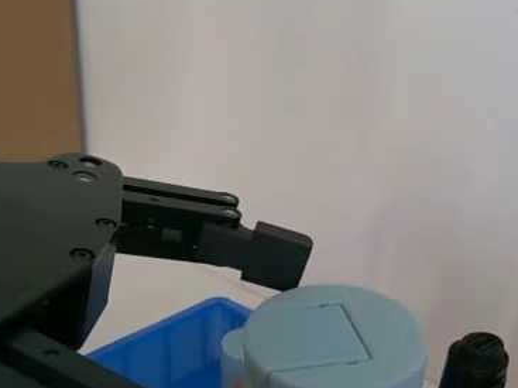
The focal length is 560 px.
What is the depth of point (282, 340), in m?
0.117
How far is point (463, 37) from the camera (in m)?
0.458
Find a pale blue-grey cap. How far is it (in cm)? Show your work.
Position in the image: (335, 354)
Edge pixels: (244, 371), (424, 371)
Apparent size = 424 - 244 = 180 px
True size ≈ 3.6 cm
Distance = focal length · true size / apparent size = 560 · 3.6 / 180 = 11.2 cm
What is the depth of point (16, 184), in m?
0.150
